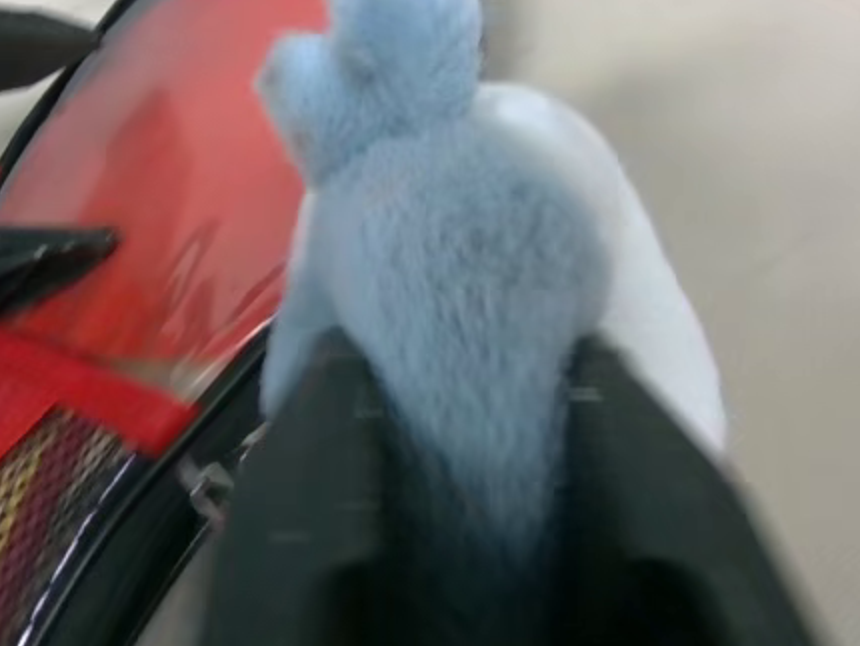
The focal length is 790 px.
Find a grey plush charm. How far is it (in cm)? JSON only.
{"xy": [449, 249], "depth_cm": 7.3}
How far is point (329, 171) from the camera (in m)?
0.089
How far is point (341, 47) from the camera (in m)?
0.089
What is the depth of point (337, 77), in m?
0.089
